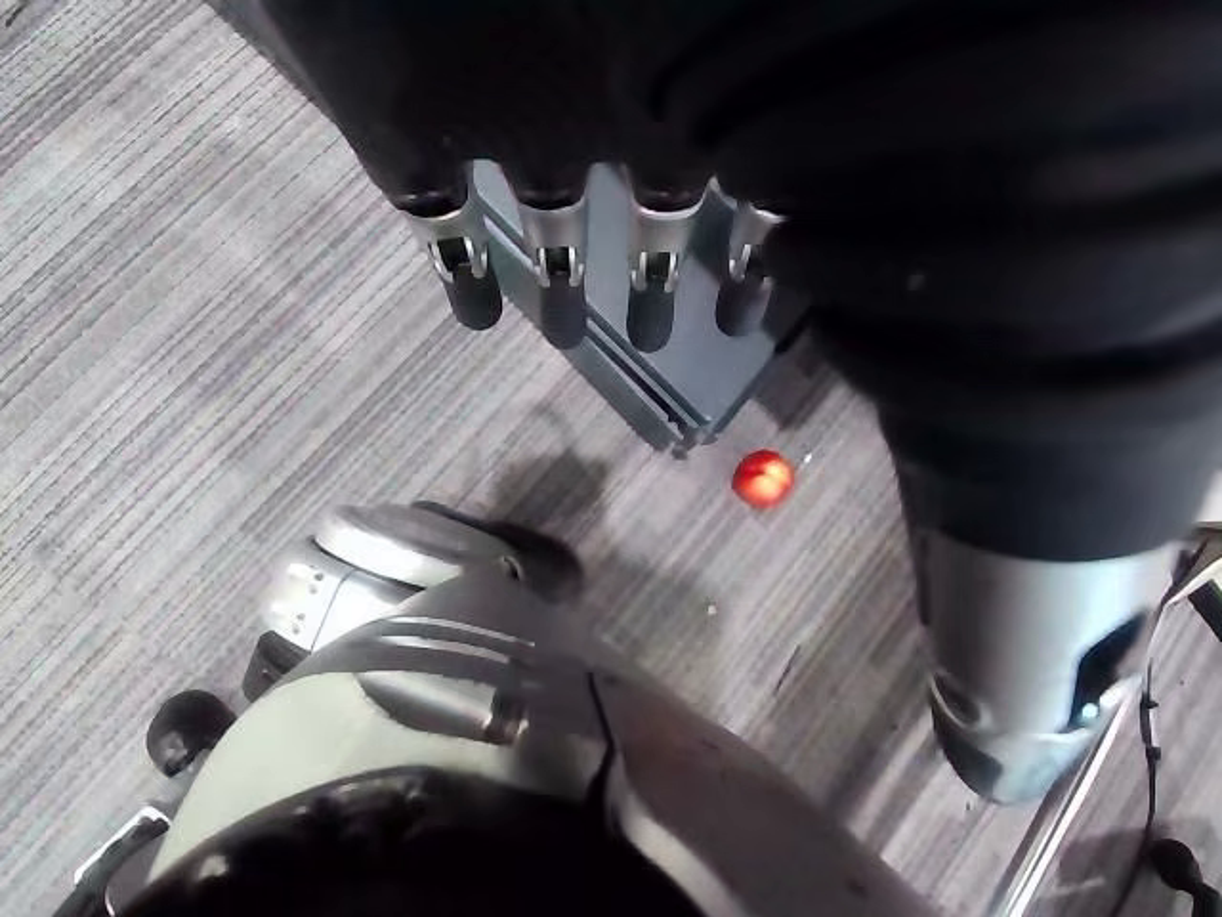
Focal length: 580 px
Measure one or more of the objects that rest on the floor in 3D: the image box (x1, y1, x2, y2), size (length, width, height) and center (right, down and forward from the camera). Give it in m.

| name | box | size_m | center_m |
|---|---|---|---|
| red ball | [731, 449, 794, 508] | [0.055, 0.055, 0.044] | [0.155, 0.020, 0.610] |

